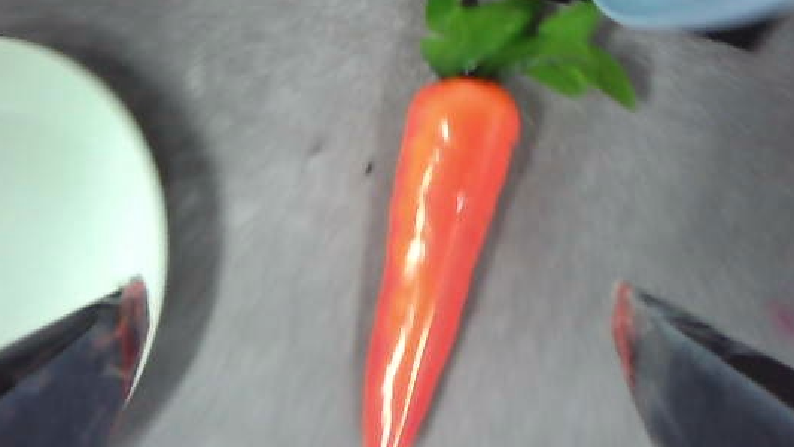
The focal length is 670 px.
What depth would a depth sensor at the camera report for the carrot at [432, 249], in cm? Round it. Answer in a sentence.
The carrot at [432, 249] sits 23 cm from the camera.
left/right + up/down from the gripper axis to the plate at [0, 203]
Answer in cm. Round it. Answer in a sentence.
In the gripper's frame, pointing the fingers straight at the plate at [0, 203] calls for a shift of 17 cm to the left and 5 cm down.
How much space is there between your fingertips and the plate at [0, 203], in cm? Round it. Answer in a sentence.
Measured at the fingertips, my distance to the plate at [0, 203] is 23 cm.
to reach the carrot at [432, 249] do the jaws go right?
yes
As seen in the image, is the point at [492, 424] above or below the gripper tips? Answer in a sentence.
In the image, the point at [492, 424] is below the gripper tips.
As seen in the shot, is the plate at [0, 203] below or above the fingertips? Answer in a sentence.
In the shot, the plate at [0, 203] is above the fingertips.
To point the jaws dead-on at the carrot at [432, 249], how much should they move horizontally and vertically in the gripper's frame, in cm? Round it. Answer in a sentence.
The sideways and vertical offset from the gripper's axis to the carrot at [432, 249] is 2 cm to the right and 4 cm down.
